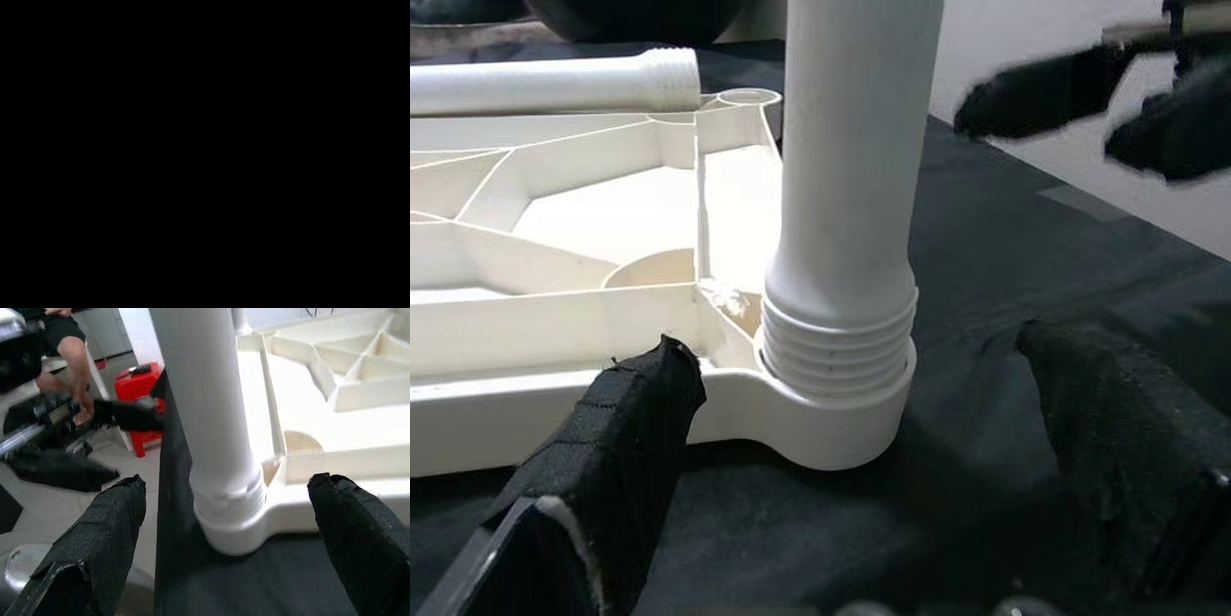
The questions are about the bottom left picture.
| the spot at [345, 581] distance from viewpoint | 7.6cm |
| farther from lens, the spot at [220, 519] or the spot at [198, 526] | The spot at [198, 526] |
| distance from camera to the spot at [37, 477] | 16.3cm |
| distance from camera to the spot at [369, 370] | 29.8cm |
